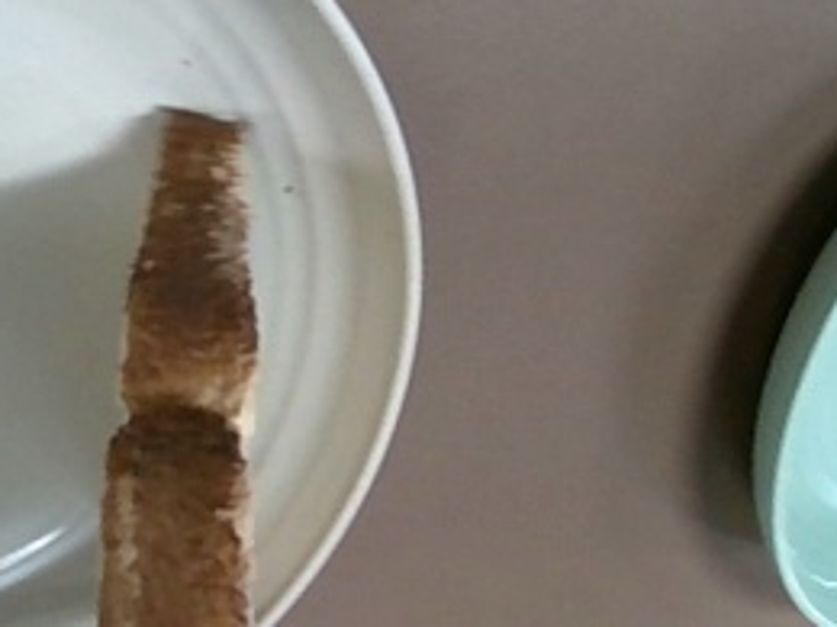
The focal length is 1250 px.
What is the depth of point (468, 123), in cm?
27.2
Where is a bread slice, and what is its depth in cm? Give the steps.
Location: (181, 545)
Opposite edges: (109, 471), (247, 473)
Size in pixels = √((247 - 109)² + (473 - 471)²) = 138 px
Physical size ≈ 1.6 cm
Depth = focal length · physical size / size in pixels = 1250 · 1.6 / 138 = 14.5 cm
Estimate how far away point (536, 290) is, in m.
0.302
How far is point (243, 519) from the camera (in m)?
0.146
